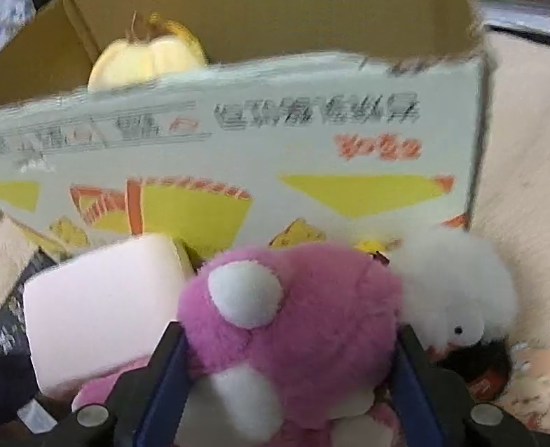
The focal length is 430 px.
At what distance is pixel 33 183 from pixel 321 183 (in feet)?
0.445

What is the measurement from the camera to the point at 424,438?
7.6 cm

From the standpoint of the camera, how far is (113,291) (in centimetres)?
16.3

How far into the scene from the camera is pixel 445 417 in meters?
0.073

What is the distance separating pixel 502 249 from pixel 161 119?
15.6cm

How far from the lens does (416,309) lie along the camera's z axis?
0.369 ft

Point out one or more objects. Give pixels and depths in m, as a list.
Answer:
- white fluffy plush [459, 296]: 0.114 m
- box [235, 149]: 0.131 m
- yellow soft toy [148, 54]: 0.225 m

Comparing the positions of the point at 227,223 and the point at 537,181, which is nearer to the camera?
the point at 227,223

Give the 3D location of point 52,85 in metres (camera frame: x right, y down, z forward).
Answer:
(-0.148, -0.091, 0.250)

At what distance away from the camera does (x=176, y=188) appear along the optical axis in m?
0.156

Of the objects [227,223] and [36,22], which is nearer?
[227,223]

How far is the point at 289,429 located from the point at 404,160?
84 millimetres

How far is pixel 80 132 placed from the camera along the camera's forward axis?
0.455 ft

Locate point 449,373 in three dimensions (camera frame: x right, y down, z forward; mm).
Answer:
(39, 34, 88)

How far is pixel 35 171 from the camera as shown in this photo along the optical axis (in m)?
0.170

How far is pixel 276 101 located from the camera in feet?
0.367

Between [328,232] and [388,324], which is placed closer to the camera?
[388,324]

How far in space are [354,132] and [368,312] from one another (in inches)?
1.92
